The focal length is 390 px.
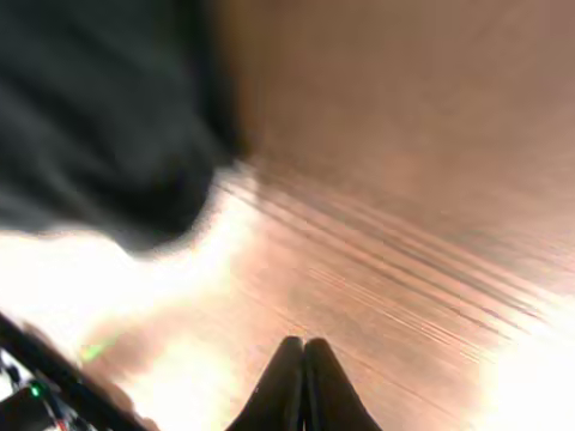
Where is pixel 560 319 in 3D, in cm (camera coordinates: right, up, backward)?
(13.6, -5.2, -18.7)

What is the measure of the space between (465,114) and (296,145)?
95 mm

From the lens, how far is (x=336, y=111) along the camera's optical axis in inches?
8.47

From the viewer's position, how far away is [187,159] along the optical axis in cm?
27.8

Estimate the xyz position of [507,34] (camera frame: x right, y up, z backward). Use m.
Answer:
(0.096, 0.079, -0.164)

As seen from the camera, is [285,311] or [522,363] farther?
[285,311]

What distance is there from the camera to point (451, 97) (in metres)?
0.183

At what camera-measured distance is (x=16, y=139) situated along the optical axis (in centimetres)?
30.2

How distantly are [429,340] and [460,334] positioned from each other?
19mm

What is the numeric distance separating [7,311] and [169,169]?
16.17 inches

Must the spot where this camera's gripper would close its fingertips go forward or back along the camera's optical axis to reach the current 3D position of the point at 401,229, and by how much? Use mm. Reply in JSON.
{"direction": "forward", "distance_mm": 121}

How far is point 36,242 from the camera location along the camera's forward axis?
17.02 inches

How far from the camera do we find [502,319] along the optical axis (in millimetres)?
201

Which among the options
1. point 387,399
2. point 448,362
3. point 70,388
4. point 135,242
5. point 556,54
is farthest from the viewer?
point 70,388

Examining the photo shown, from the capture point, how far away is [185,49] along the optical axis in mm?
250

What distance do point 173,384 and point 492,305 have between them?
308 millimetres

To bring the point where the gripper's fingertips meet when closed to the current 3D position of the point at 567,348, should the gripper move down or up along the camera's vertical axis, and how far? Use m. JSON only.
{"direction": "down", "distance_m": 0.033}

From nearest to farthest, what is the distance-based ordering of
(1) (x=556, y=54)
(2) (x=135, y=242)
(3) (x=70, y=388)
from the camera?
(1) (x=556, y=54) < (2) (x=135, y=242) < (3) (x=70, y=388)

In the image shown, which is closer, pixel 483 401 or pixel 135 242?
pixel 483 401

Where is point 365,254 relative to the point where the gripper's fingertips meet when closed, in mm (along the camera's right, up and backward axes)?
(43, 11, -137)

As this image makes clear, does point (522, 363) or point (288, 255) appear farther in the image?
point (288, 255)

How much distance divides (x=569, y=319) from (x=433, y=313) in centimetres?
6.6

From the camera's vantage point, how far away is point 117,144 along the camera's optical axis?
0.954ft

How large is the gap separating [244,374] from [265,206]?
0.151 meters

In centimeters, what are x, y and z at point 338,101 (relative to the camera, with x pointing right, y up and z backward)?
(2.8, 6.3, -21.2)

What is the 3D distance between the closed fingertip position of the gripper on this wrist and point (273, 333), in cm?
20.3

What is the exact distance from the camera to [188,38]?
247mm
